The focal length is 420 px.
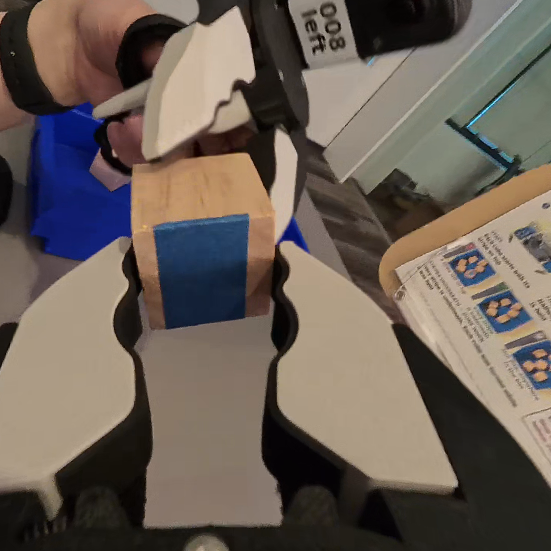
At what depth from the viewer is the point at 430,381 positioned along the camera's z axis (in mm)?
86

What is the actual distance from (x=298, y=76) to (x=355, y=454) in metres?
0.210

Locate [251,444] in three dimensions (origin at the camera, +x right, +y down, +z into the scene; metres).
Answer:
(-0.028, 0.162, 0.412)

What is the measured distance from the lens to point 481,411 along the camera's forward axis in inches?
3.16

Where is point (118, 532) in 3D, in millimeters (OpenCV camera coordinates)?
(-20, 32, 51)

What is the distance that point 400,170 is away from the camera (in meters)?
4.303

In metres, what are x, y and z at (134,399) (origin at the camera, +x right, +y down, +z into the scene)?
(-0.026, 0.022, 0.073)

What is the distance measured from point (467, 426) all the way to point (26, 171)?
0.483 m

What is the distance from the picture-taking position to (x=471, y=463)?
71 mm

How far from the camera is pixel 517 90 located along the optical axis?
4166 millimetres

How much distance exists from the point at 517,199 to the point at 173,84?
1.536 feet

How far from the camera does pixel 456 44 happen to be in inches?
121.77

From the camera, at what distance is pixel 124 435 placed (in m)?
0.068

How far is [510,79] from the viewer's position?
404.2 cm

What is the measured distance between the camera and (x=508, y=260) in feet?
1.553
